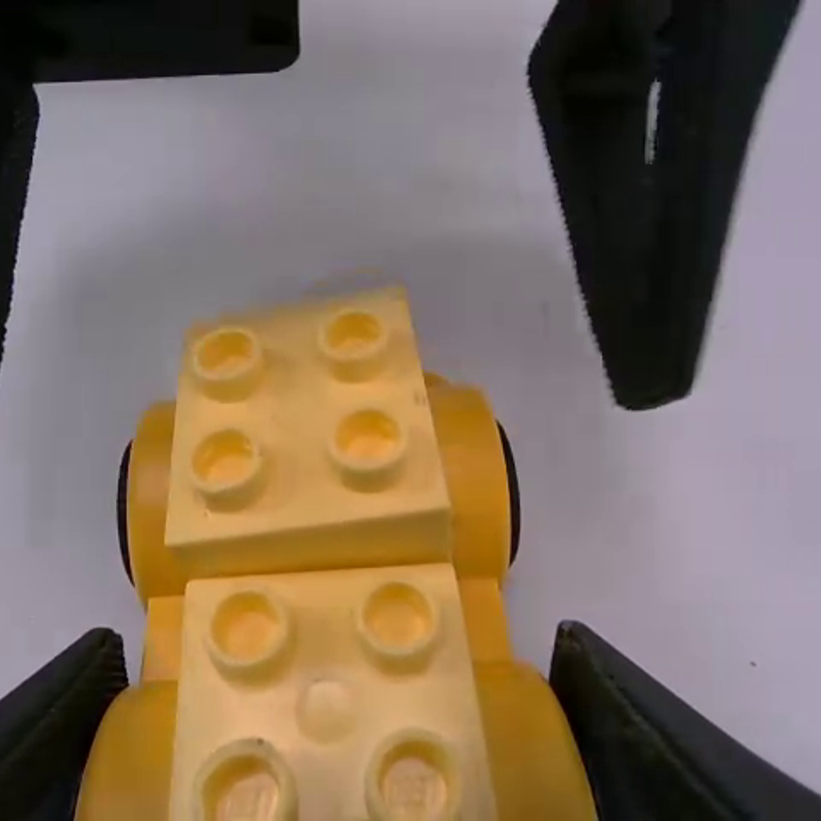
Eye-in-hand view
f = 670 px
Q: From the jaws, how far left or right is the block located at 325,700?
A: 0.1 centimetres left
